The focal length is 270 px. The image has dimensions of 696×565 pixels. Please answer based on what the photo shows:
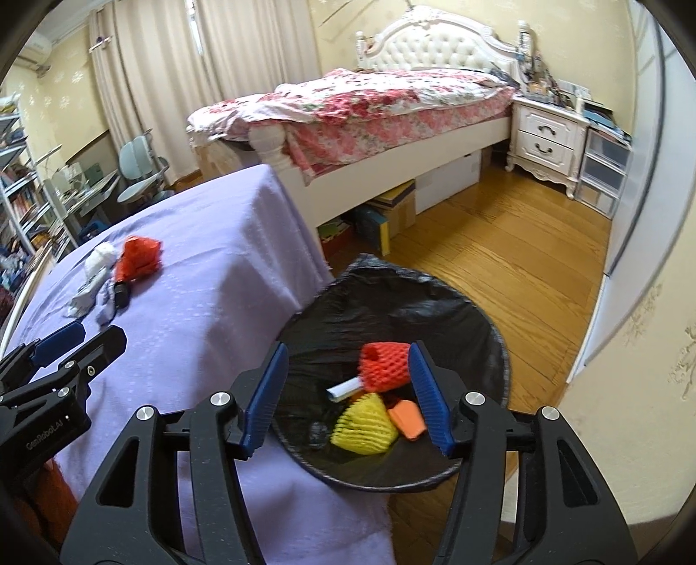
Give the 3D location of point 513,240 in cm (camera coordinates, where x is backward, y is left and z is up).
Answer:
(-105.6, -75.5, 18.2)

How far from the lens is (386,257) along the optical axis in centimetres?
108.5

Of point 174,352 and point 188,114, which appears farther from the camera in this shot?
point 188,114

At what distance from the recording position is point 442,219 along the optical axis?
1.228 metres

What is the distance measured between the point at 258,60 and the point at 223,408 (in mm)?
3334

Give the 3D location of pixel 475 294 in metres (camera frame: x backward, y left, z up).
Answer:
(-0.893, -0.454, -0.048)

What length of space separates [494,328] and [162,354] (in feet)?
1.077

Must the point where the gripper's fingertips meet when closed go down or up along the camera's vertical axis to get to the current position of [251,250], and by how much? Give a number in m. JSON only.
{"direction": "up", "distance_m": 0.067}

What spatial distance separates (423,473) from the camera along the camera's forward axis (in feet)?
0.607

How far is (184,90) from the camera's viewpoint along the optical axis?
5.956ft

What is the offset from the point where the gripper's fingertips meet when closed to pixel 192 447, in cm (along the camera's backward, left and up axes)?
(7.9, 4.1, -0.6)

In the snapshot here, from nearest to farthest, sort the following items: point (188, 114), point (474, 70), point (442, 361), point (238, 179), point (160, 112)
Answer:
point (442, 361)
point (238, 179)
point (474, 70)
point (160, 112)
point (188, 114)

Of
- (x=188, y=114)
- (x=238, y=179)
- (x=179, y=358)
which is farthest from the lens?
(x=188, y=114)

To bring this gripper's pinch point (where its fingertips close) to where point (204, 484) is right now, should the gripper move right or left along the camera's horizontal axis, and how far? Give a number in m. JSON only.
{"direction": "left", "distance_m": 0.033}

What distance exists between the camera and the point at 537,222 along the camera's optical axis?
112.7 centimetres

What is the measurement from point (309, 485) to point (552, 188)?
1.999 m

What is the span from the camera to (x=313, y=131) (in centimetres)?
66.0

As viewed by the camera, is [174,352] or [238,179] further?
[238,179]

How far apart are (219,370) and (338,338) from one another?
0.200 m

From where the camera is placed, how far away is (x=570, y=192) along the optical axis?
122.9 cm

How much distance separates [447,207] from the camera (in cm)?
129.5

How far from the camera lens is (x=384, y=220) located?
3.323 feet

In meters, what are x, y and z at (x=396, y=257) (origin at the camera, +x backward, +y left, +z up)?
(-1.079, -0.191, 0.093)

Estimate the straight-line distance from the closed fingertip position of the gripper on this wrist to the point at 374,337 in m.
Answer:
0.236

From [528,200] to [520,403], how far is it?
1.214 m

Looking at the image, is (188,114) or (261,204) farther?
(188,114)

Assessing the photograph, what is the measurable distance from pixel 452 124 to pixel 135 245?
1252 mm
